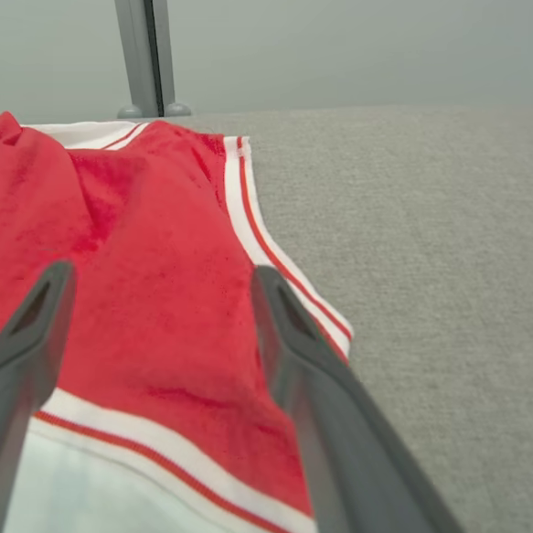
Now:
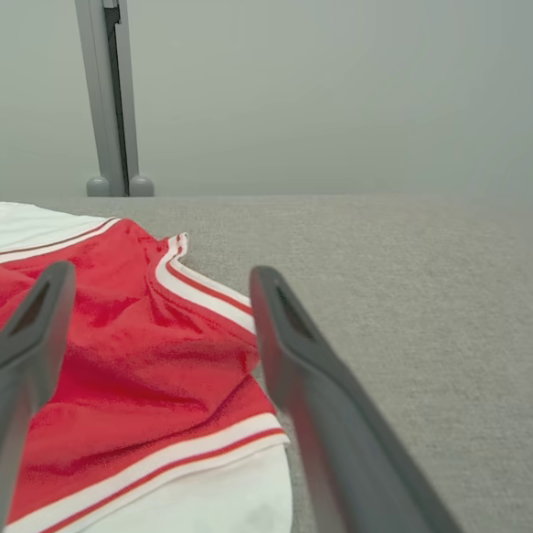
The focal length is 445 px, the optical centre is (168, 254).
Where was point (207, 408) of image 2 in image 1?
hidden
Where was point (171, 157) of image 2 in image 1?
[211, 80]
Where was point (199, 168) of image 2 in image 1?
[243, 92]
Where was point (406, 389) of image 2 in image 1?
out of view
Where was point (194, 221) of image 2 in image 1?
[246, 137]
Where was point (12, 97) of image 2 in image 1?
[31, 17]
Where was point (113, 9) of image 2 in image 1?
out of view
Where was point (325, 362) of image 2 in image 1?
on the gripper
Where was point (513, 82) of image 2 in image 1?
out of view
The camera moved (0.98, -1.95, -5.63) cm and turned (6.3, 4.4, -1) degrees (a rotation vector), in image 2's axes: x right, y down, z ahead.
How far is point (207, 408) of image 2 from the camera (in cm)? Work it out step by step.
Match in image 1: hidden, so can't triangulate
Estimated depth ≈ 20.7 cm
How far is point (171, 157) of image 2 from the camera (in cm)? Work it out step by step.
Match in image 1: (211, 80)
Lens distortion: small
Corrected for the turn = (211, 80) rotated by (-6.3, -4.4, 1) degrees = (178, 135)
Parallax in y = 135 - 157 = -22 px
Pixels from centre = 135 - 254 = -119 px
Depth = (focal length × move down - pixels from centre × move ahead) / parallax = (445 × (-1.95) - (-119) × (-5.63)) / (-22) = (-867.75 - 669.97) / (-22) = -1537.72 / (-22) = 69.9 cm
